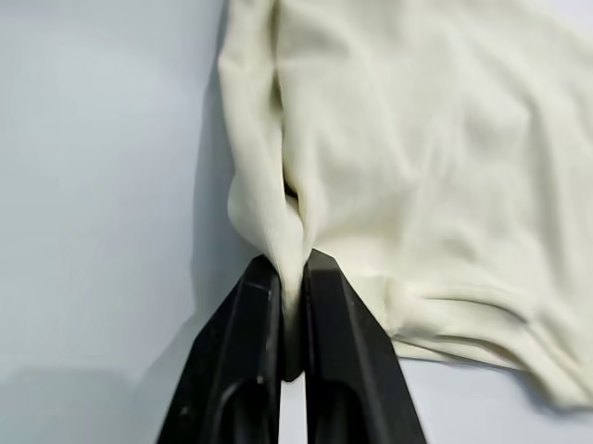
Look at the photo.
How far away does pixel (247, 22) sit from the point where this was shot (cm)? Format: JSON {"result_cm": 9.4}
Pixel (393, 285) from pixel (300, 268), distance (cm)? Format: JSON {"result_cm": 5.5}
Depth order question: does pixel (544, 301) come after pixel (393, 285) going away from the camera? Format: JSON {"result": true}
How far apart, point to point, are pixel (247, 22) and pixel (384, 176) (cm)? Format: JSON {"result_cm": 7.1}
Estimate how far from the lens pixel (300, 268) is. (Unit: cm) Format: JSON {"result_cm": 7.4}
